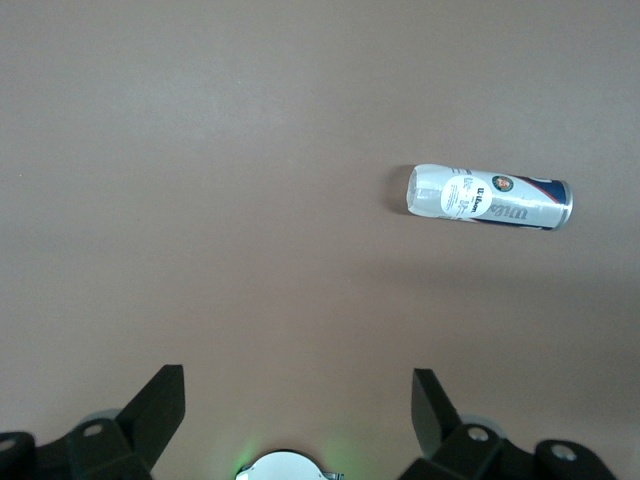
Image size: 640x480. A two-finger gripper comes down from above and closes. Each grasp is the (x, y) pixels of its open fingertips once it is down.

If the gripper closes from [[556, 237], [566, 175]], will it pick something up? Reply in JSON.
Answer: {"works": false, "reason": "off_balance"}

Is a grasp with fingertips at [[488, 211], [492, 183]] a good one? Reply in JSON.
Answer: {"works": false, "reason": "too_narrow"}

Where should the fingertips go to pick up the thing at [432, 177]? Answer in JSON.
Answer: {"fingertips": [[478, 227], [491, 165]]}

